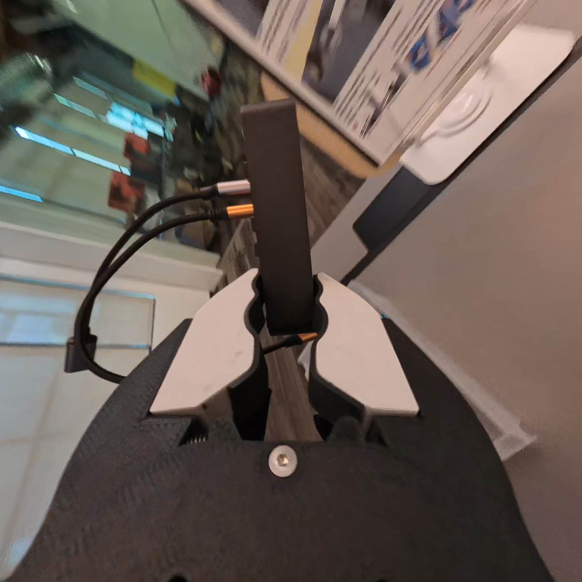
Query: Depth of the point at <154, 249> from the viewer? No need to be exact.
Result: 3.13 metres from the camera.
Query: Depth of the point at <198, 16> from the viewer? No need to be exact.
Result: 0.28 metres from the camera.
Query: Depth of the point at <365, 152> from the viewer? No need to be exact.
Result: 0.37 metres from the camera.
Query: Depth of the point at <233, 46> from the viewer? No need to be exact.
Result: 0.29 metres from the camera.
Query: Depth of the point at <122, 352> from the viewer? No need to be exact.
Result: 2.52 metres from the camera.
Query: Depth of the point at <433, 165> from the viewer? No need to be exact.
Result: 0.46 metres from the camera.
